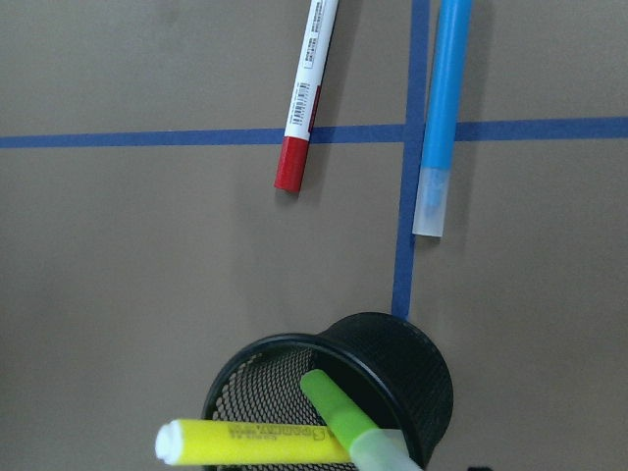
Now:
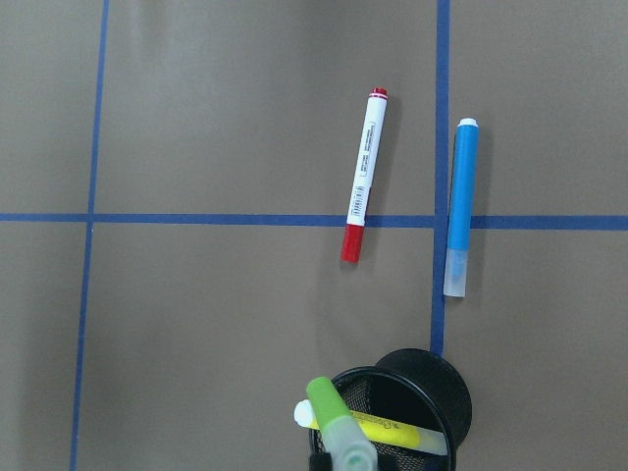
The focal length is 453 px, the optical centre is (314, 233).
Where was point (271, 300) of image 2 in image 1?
[187, 246]
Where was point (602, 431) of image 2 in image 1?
out of view
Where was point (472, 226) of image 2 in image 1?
[458, 137]
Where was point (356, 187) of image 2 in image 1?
[299, 85]
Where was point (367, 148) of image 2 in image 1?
[315, 28]
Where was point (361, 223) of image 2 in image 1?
[304, 135]
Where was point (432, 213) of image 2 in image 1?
[402, 121]
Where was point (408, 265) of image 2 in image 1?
[367, 195]
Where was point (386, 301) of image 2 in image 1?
[336, 245]
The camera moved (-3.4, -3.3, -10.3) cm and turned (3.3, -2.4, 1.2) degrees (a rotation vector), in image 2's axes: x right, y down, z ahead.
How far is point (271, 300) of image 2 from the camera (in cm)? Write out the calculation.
Match in image 1: (187, 246)
Lens distortion: small
Without the rotation = (187, 246) rotated by (-3.3, 2.4, -1.2) degrees = (207, 274)
Shift in x = 207 - 271 = -64 px
Pixels from centre = 207 - 314 = -107 px
Depth = (focal length * move right - pixels from centre * move ahead) / shift = (453 * (-3.4) - (-107) * (-10.3)) / (-64) = (-1540.2 - 1102.1) / (-64) = -2642.3 / (-64) = 41.3 cm
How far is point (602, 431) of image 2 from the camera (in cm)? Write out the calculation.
Match in image 1: out of view, so can't triangulate
Depth ≈ 29.9 cm
